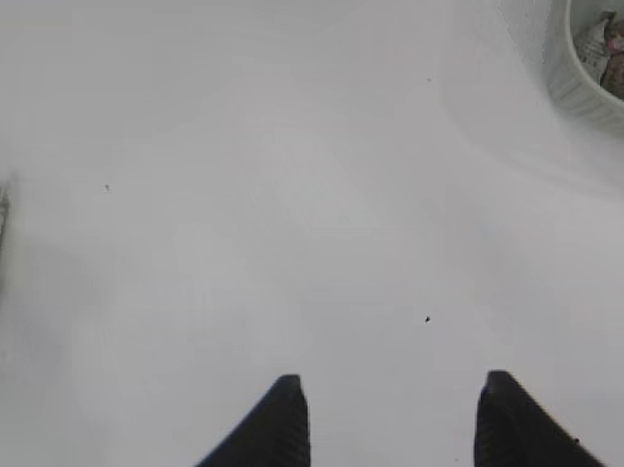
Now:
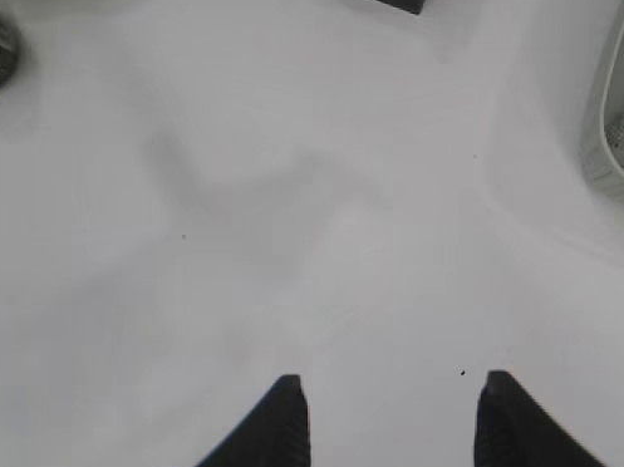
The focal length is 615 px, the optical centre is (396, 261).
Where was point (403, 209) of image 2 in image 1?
[352, 145]
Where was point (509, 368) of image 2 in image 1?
[477, 313]
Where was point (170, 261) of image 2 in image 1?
[92, 219]
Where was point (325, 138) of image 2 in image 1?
[258, 69]
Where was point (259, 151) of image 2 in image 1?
[183, 87]
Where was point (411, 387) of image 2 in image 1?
[373, 341]
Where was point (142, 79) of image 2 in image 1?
[40, 10]
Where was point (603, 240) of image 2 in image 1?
[573, 167]
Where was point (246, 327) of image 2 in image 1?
[186, 287]
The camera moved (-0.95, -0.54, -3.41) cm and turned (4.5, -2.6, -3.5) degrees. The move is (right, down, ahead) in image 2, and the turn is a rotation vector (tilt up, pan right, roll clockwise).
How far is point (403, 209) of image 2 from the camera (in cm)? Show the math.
Match in image 1: (352, 145)
Lens distortion: small
Corrected for the turn = (352, 145) rotated by (-4.5, 2.6, 3.5) degrees = (386, 193)
Shift in x = 386 - 403 = -17 px
Pixels from centre = 386 - 396 = -10 px
Depth = (focal length * move right - pixels from centre * move ahead) / shift = (615 * (-0.95) - (-10) * (-3.41)) / (-17) = (-584.25 - 34.1) / (-17) = -618.35 / (-17) = 36.4 cm
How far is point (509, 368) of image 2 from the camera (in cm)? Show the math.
Match in image 1: (477, 313)
Lens distortion: small
Corrected for the turn = (477, 313) rotated by (-4.5, 2.6, 3.5) degrees = (502, 368)
Shift in x = 502 - 509 = -7 px, too small to triangulate
Depth ~ 36.1 cm
